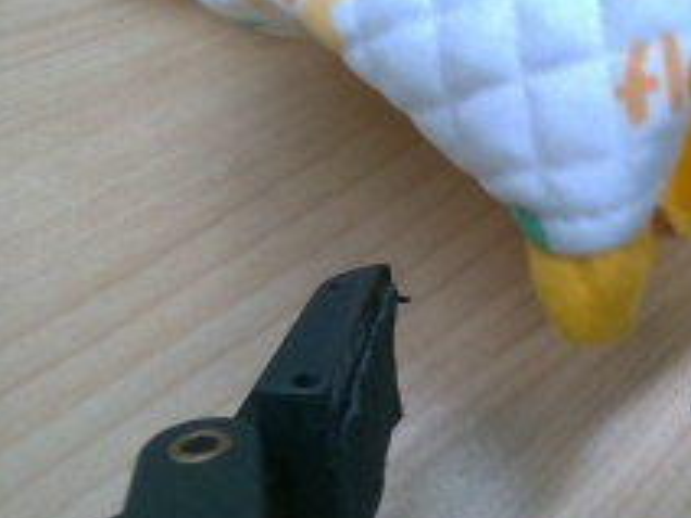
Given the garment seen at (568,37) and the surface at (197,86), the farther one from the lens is the surface at (197,86).
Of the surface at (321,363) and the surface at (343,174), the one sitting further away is the surface at (343,174).
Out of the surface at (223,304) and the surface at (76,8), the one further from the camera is the surface at (76,8).
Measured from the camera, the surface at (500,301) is fifteen centimetres away.
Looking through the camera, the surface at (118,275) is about seventeen centimetres away.
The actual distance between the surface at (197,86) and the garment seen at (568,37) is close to twelve centimetres.
